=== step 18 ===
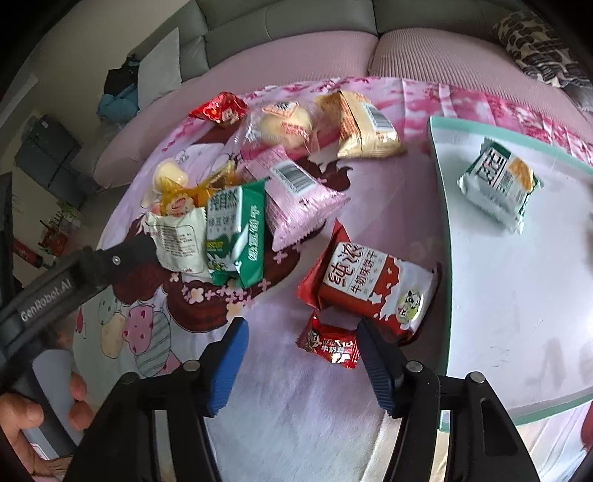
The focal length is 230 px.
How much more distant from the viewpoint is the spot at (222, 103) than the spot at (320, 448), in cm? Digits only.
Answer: 13.7
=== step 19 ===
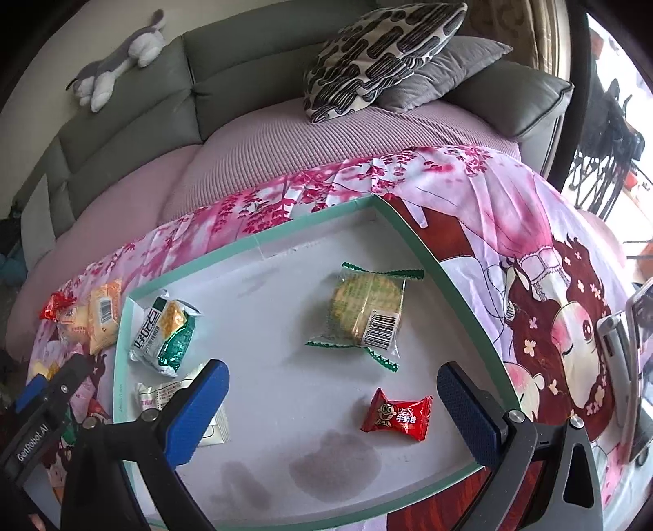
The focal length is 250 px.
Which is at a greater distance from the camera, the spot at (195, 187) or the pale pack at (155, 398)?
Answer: spot at (195, 187)
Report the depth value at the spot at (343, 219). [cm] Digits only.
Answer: 23.4
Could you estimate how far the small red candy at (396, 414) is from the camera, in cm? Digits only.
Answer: 12.8
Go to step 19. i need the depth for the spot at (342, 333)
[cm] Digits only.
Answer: 16.3
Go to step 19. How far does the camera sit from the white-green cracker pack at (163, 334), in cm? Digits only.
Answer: 17.4
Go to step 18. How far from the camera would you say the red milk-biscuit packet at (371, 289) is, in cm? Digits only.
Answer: 12.2
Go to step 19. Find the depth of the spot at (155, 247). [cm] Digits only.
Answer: 29.8
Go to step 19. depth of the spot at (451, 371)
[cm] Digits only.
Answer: 9.1
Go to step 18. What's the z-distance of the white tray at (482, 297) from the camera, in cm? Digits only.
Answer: 11.2
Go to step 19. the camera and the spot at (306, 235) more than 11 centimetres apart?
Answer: yep
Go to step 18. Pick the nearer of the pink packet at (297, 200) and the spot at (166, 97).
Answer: pink packet at (297, 200)
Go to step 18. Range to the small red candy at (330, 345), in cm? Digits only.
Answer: 12.5
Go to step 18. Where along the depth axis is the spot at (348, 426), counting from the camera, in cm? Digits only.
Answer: 11.2
